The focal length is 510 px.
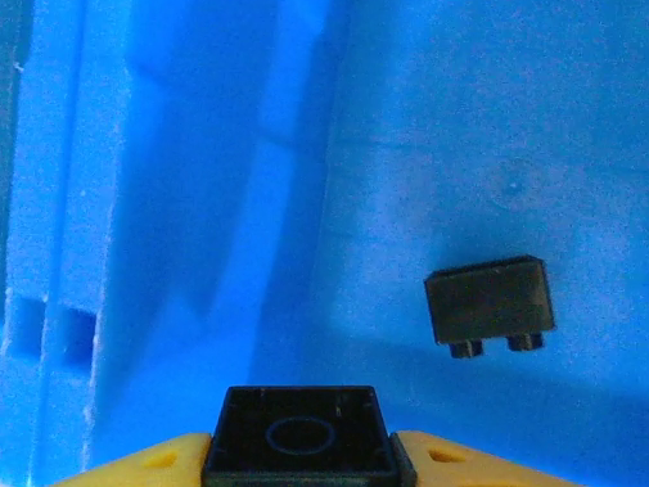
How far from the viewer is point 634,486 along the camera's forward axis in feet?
0.517

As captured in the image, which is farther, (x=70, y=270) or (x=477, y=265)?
(x=477, y=265)

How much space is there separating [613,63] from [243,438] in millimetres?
152

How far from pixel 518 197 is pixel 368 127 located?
0.180ft

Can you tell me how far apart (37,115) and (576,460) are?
0.177 m

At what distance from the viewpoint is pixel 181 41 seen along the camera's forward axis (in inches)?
3.82

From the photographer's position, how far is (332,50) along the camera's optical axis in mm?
173

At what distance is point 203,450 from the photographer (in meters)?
0.080

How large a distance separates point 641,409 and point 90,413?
15.8 centimetres

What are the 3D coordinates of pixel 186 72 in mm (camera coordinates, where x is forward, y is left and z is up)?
(99, 27, 34)

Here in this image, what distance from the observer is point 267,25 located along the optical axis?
0.426 feet

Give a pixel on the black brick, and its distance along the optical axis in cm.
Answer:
(298, 438), 8.8 cm

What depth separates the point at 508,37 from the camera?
0.546 ft

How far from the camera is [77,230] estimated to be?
0.084 metres

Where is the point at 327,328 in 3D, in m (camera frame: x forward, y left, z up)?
(0.184, -0.001, -0.031)

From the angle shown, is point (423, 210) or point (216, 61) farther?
point (423, 210)

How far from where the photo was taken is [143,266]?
0.093 metres

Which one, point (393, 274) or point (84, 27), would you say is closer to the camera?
point (84, 27)
